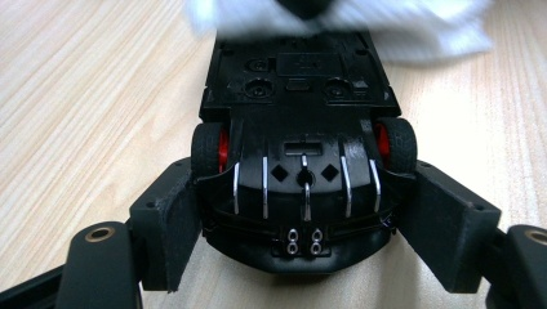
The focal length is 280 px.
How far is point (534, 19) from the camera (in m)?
0.14
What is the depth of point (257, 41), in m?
0.10
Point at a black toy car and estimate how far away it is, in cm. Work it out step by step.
Location: (305, 143)
Edge pixels: (191, 158), (415, 149)
Span in the image = √((415 - 191)² + (158 - 149)²) = 224 px
True span ≈ 6.1 cm
Distance from the camera = focal length × true span / span in the image = 280 × 6.1 / 224 = 7.6 cm
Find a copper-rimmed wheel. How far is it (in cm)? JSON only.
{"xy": [394, 131], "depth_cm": 7.7}
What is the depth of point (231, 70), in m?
0.10
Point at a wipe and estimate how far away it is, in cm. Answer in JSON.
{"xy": [426, 31], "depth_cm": 13.3}
